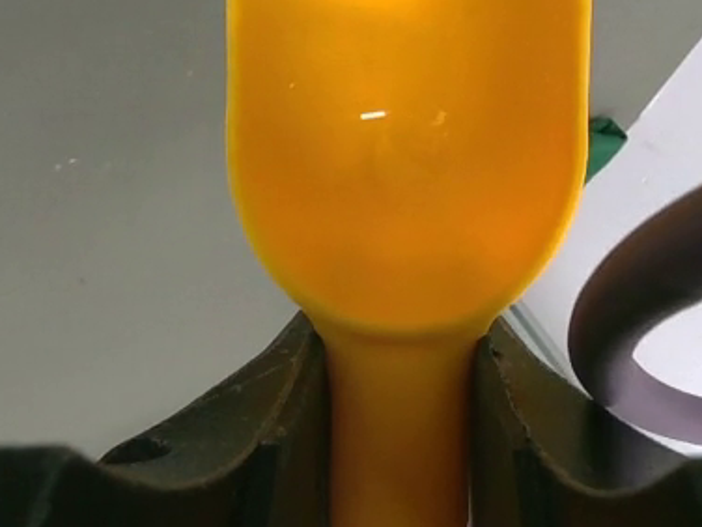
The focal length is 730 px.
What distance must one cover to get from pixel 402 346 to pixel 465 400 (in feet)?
0.049

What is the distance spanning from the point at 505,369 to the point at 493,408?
0.010m

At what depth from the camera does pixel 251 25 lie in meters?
0.103

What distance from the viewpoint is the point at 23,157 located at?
0.259 meters

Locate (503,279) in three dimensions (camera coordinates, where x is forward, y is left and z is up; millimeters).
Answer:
(108, -23, -2)

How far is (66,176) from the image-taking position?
0.279m

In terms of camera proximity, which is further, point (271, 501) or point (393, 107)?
point (393, 107)

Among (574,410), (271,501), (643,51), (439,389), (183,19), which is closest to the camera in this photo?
(271,501)

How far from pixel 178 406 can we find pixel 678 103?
17.62 inches

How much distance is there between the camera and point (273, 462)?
0.070 m

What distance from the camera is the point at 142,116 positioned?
0.274 meters

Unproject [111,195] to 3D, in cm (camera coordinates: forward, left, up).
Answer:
(30.2, 9.6, 2.8)

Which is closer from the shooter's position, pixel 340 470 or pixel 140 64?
pixel 340 470

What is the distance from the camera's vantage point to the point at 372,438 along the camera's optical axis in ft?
0.373

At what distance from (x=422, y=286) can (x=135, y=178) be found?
221 millimetres

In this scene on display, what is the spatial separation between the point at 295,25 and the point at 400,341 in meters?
0.047

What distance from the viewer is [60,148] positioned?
26.5cm

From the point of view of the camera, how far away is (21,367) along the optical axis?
37.5 centimetres

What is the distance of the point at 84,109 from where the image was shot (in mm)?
256

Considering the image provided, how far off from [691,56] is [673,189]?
11.3cm

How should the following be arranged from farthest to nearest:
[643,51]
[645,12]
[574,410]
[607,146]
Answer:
[607,146]
[643,51]
[645,12]
[574,410]

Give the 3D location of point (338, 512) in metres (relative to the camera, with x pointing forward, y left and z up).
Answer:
(0.118, 0.002, -0.039)

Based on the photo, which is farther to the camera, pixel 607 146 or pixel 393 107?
pixel 607 146
